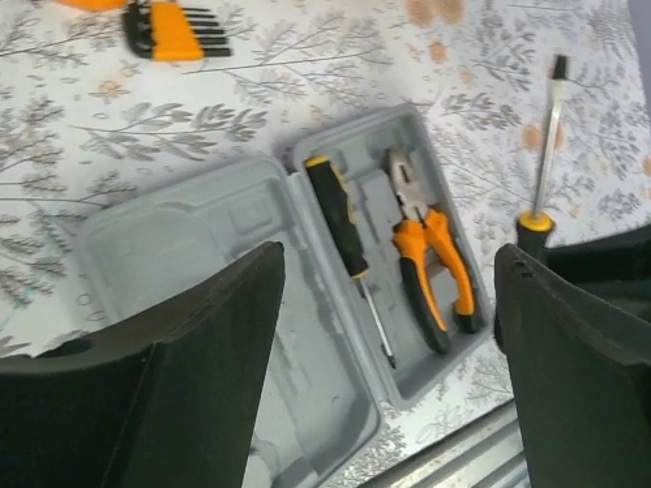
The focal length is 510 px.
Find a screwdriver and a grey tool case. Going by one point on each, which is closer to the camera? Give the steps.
Screwdriver: at (328, 183), depth ≈ 32.8 cm
Grey tool case: at (154, 245), depth ≈ 27.5 cm
Comparison: 27.5 < 32.8
Answer: grey tool case
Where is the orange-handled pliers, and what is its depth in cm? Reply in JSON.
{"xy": [424, 228], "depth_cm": 38.7}
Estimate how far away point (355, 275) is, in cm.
33.9
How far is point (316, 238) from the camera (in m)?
0.325
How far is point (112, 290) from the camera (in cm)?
25.8
